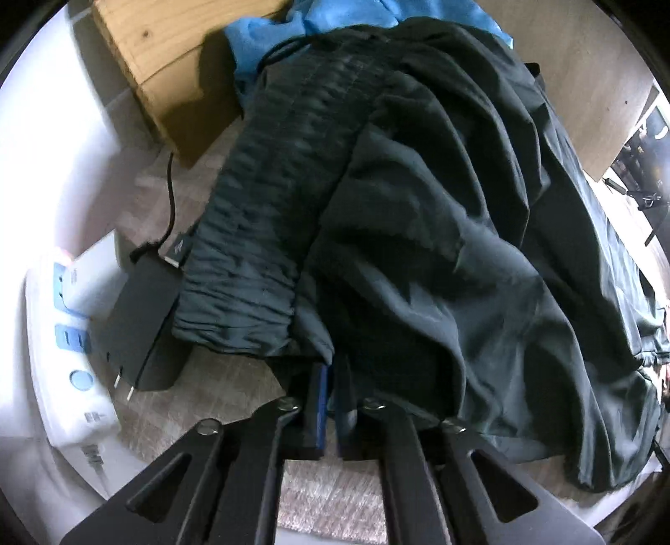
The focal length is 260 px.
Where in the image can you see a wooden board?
[167,75]

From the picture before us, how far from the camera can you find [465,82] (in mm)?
87

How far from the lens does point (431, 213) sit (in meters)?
0.089

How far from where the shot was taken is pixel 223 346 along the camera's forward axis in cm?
9.1

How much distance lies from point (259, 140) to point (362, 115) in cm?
4.1

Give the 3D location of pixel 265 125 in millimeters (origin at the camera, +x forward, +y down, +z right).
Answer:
(83, -59, -26)

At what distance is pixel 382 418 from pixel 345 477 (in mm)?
80

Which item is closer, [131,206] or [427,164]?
[427,164]

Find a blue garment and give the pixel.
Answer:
(327, 21)

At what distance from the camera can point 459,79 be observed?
86 mm

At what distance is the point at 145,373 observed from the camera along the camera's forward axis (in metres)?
0.091

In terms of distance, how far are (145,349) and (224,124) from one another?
195 mm

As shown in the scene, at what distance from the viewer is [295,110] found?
8.2 centimetres

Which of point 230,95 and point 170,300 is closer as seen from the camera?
point 170,300

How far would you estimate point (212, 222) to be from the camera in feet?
0.287

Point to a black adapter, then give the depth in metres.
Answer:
[142,327], 0.094 metres

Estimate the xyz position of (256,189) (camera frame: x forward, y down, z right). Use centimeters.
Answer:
(8.8, -3.4, -2.8)

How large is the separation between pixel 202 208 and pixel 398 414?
0.168 m

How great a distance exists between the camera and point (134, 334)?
0.304ft

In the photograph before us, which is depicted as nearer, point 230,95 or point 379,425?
point 379,425
